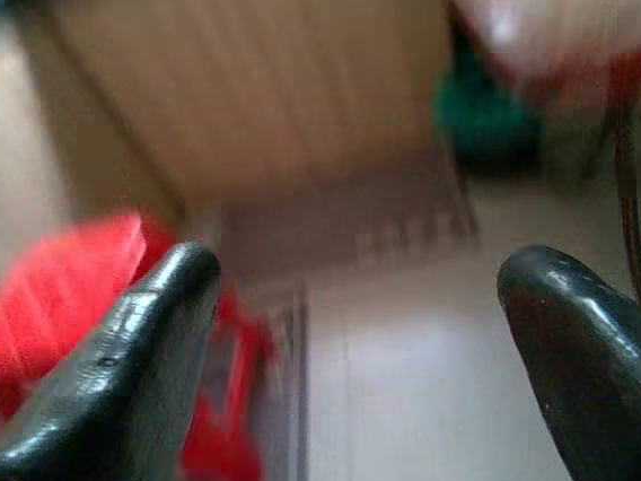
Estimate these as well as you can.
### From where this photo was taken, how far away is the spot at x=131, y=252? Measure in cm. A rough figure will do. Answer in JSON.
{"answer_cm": 74}

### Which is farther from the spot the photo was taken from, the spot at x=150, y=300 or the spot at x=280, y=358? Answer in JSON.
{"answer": "spot at x=280, y=358"}

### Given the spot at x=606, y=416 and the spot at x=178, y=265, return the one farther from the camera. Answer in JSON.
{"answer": "spot at x=178, y=265"}

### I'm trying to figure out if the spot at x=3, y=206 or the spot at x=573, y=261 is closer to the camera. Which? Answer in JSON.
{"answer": "spot at x=573, y=261"}

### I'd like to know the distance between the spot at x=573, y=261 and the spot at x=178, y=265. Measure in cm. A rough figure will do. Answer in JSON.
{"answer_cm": 8}

